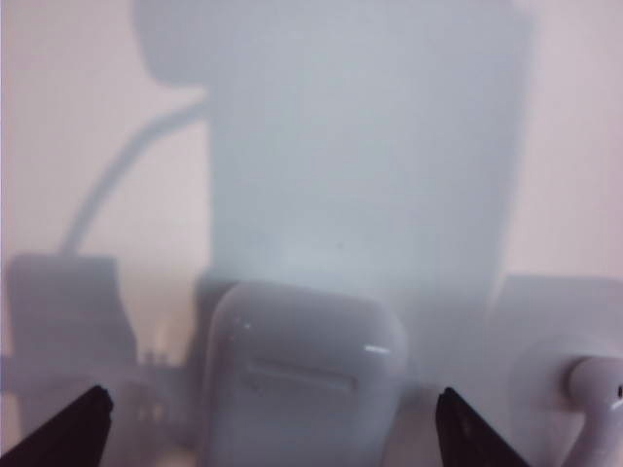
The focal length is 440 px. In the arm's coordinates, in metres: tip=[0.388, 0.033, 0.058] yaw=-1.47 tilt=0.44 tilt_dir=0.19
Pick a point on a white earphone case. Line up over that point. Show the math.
White earphone case: pixel (304, 390)
Spot straight below the gripper: (275, 404)
Error right in the image: about 0.006 m
Error up in the image: about 0.004 m
Image right, in the arm's axes = (cos(yaw), sin(yaw)) = (cos(-1.47), sin(-1.47)) = (0.101, -0.995)
Image up, in the arm's axes = (-sin(yaw), cos(yaw)) = (0.995, 0.101)
Move = error right * image right + error up * image up = 0.006 * (0.101, -0.995) + 0.004 * (0.995, 0.101) = (0.005, -0.006) m
New position = tip + move = (0.388, 0.033) + (0.005, -0.006) = (0.393, 0.027) m
Length of the move = sqrt(0.005^2 + (-0.006)^2) = 0.008 m
Lined up before the move (within 0.02 m)? 0.008 < 0.02, so yes
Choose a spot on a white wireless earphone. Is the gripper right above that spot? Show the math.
White wireless earphone: pixel (594, 394)
Spot straight below the gripper: (275, 404)
Error right in the image: about 0.073 m
Error up in the image: about 0.000 m
Image right, in the arm's axes = (cos(yaw), sin(yaw)) = (cos(-1.47), sin(-1.47)) = (0.101, -0.995)
Image up, in the arm's axes = (-sin(yaw), cos(yaw)) = (0.995, 0.101)
Move = error right * image right + error up * image up = 0.073 * (0.101, -0.995) + 0.000 * (0.995, 0.101) = (0.007, -0.073) m
New position = tip + move = (0.388, 0.033) + (0.007, -0.073) = (0.395, -0.040) m
Length of the move = sqrt(0.007^2 + (-0.073)^2) = 0.073 m
Lined up (within 0.02 m)? 0.073 >= 0.02, so no
